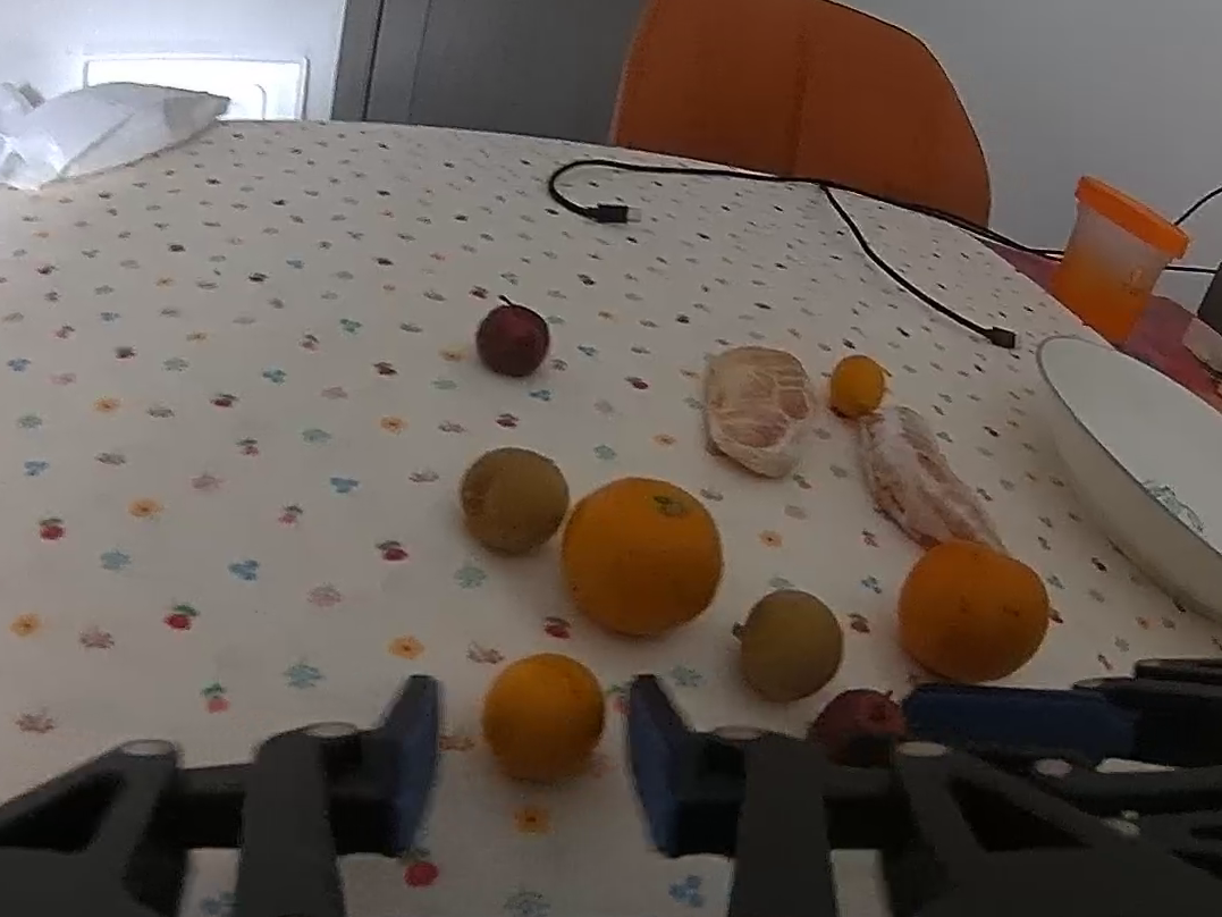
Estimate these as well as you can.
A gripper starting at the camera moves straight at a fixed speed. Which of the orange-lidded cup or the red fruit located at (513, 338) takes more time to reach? the orange-lidded cup
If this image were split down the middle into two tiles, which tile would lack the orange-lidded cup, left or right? left
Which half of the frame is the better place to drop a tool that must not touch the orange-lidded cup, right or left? left
